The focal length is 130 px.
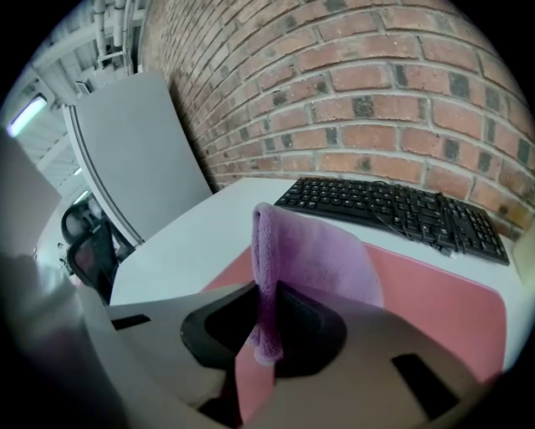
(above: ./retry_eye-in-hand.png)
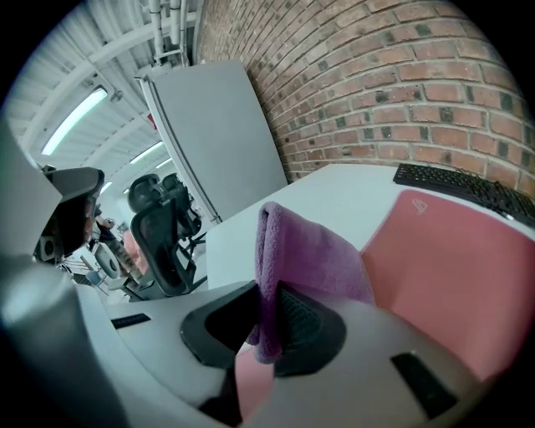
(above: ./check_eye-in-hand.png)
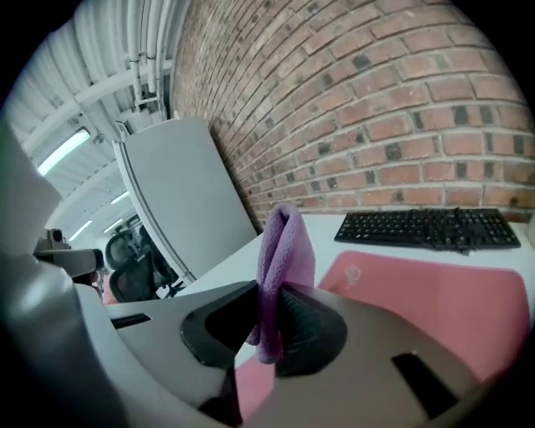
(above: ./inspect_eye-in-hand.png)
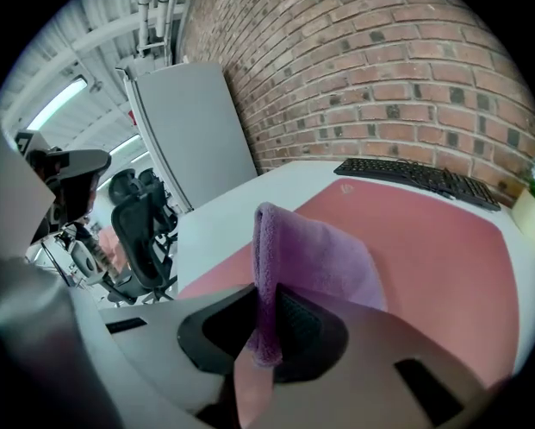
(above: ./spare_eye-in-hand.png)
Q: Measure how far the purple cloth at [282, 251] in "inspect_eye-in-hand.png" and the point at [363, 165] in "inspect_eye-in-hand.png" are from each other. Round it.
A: 35 centimetres
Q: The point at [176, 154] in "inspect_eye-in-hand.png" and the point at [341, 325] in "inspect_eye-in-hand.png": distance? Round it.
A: 83 centimetres
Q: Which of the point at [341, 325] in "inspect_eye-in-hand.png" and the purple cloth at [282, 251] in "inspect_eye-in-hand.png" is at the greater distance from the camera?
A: the purple cloth at [282, 251] in "inspect_eye-in-hand.png"
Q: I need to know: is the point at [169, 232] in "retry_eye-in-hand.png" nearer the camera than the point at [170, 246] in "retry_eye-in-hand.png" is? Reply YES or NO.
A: NO
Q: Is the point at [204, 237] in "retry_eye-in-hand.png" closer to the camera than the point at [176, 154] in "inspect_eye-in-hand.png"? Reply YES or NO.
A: YES
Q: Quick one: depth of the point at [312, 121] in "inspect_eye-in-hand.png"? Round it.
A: 31 centimetres
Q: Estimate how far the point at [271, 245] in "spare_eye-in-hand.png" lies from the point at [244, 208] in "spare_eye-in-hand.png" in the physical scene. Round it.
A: 24 centimetres
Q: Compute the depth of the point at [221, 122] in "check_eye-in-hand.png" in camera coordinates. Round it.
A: 52 centimetres
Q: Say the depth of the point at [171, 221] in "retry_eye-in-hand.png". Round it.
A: 60 centimetres
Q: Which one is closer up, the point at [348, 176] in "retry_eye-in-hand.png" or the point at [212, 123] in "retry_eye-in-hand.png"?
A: the point at [348, 176] in "retry_eye-in-hand.png"
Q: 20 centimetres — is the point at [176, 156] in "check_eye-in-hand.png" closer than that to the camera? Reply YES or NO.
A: NO
